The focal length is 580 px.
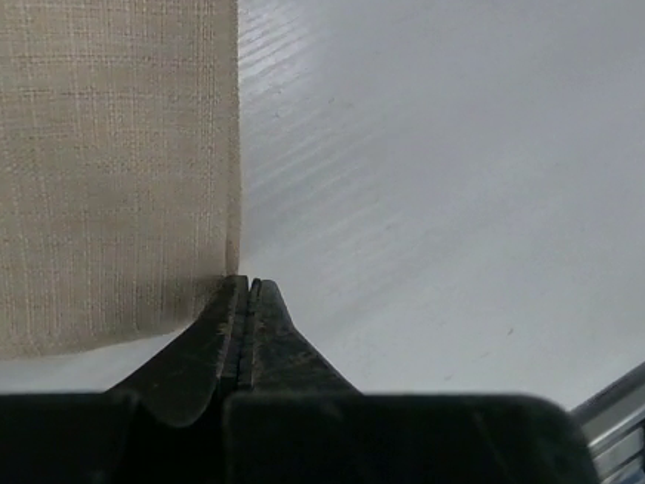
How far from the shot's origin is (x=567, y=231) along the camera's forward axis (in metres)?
0.22

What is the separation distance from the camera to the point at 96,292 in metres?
0.14

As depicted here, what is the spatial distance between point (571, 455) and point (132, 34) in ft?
0.35

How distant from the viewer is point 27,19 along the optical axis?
102 millimetres

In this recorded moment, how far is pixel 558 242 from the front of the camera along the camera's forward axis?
0.735 feet

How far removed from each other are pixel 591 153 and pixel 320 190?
0.345 feet

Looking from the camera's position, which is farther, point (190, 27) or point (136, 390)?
point (190, 27)

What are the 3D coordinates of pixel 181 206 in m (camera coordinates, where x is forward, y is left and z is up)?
(0.138, 0.034, 0.009)

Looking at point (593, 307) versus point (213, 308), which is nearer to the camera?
point (213, 308)

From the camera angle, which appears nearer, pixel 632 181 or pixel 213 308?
pixel 213 308

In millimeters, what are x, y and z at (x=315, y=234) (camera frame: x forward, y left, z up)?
(170, 2, 2)

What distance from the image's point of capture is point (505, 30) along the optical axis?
0.17 metres

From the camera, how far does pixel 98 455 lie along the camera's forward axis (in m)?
0.03

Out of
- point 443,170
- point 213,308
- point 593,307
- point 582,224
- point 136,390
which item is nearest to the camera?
point 136,390

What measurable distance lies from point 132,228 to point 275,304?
41 millimetres

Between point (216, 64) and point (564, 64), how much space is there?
0.11 m

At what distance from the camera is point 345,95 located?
152 millimetres

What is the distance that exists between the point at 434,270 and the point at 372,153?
0.06 m

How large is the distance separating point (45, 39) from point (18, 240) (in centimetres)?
4.5

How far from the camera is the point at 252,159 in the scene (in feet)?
0.48

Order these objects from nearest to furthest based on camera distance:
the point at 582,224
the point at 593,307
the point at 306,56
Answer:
the point at 306,56 → the point at 582,224 → the point at 593,307

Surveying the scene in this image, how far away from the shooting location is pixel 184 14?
117 mm

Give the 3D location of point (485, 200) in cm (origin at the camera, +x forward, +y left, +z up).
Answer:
(19.6, -5.4, 1.4)
